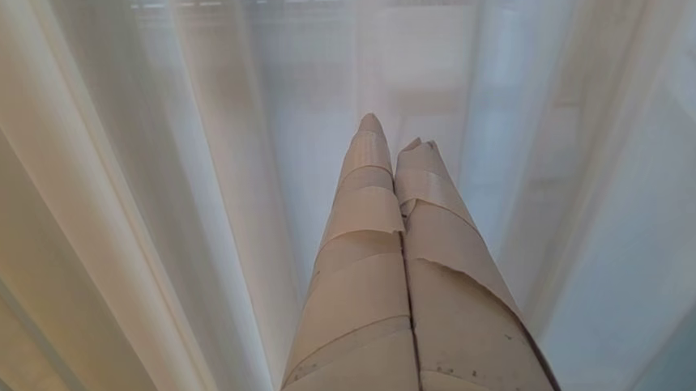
the spot at x=27, y=272 distance from the spot at x=57, y=338 (centimeters): 13
farther from camera (the spot at x=6, y=159 vs the spot at x=77, y=328): spot at x=77, y=328
the spot at x=27, y=272 depth estimate (centimeters): 63
